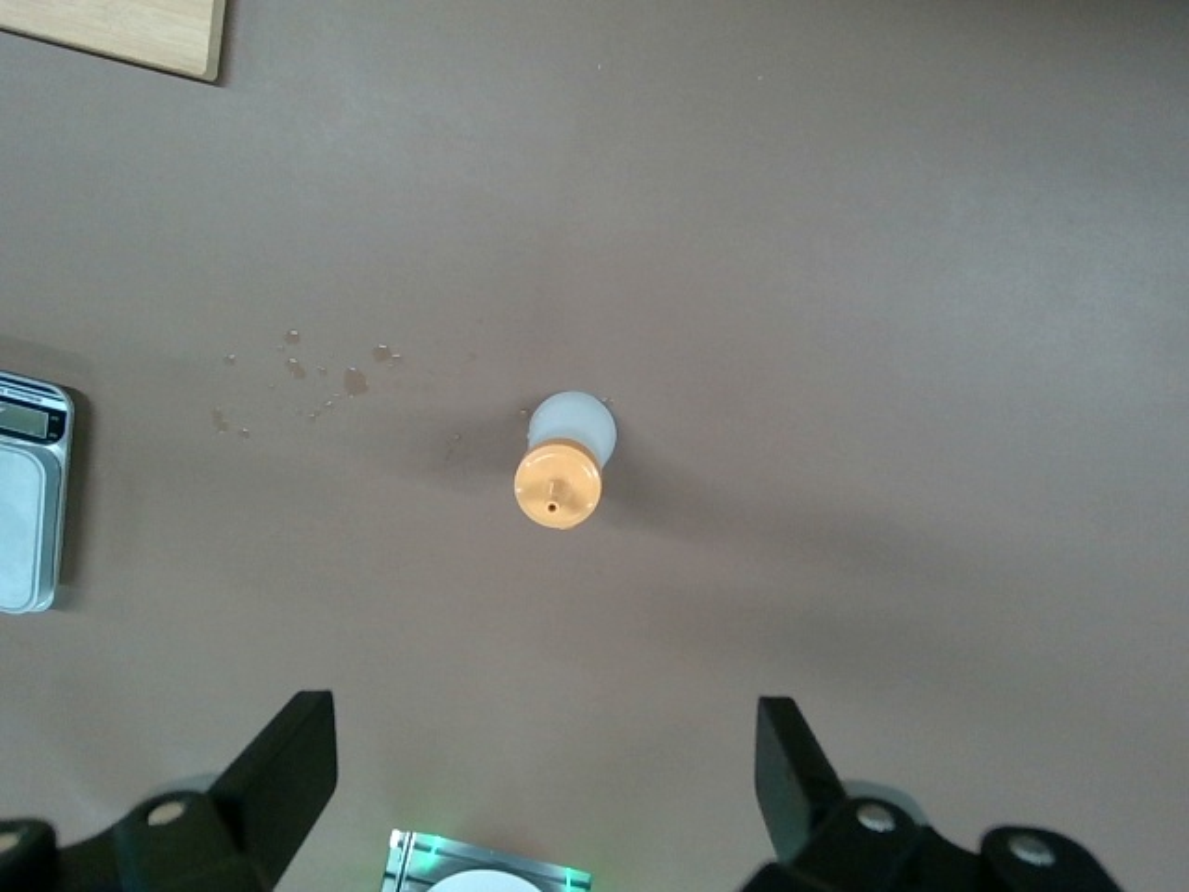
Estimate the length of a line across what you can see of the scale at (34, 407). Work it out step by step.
Actual size ≈ 19.4 cm
Opposite edges: (37, 381), (37, 610)
Apparent size = 610 - 381 = 229 px
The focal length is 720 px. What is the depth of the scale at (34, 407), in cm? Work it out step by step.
Distance from the camera = focal length * actual size / apparent size = 720 * 19.4 / 229 = 61.0 cm
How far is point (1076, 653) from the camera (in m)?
0.625
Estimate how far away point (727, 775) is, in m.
0.661
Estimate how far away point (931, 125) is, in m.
0.533
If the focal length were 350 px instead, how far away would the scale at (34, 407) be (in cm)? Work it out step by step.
Distance from the camera = focal length * actual size / apparent size = 350 * 19.4 / 229 = 29.7 cm
